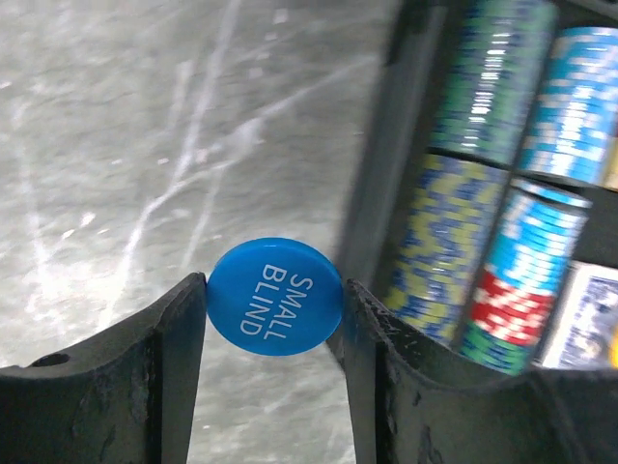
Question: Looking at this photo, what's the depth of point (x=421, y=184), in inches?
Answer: Roughly 7.8 in.

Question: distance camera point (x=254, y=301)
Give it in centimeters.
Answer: Roughly 14.7 cm.

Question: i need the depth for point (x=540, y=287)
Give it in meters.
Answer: Roughly 0.210 m.

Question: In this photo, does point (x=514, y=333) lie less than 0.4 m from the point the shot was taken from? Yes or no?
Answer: Yes.

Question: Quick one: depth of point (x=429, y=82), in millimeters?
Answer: Roughly 187 mm.

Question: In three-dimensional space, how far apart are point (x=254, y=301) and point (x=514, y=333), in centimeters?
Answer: Roughly 14.4 cm.

